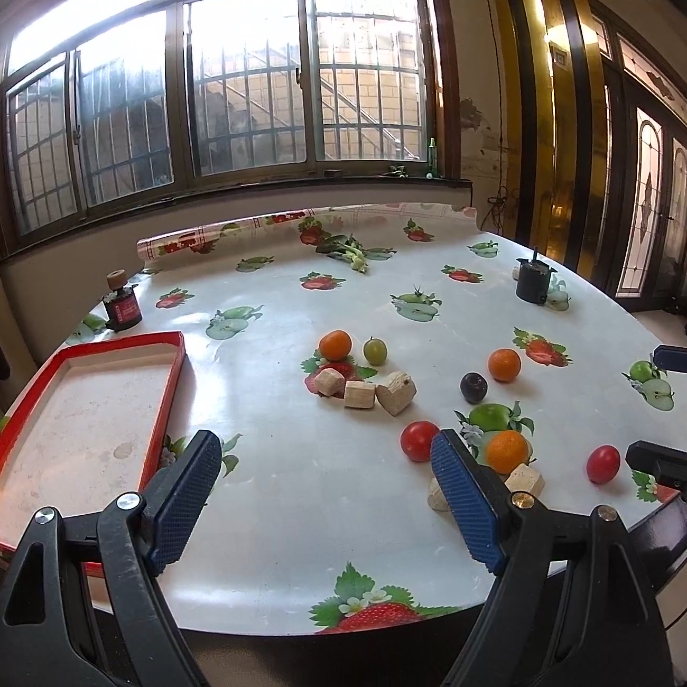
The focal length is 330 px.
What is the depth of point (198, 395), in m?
0.32
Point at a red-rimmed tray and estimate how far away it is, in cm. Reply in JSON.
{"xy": [113, 387], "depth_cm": 32.4}
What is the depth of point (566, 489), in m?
0.19
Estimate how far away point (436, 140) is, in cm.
128.7
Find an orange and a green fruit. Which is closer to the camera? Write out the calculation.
Orange: at (336, 344), depth ~ 34.3 cm
Green fruit: at (489, 416), depth ~ 26.9 cm
Depths: 26.9 < 34.3
Closer to the camera: green fruit
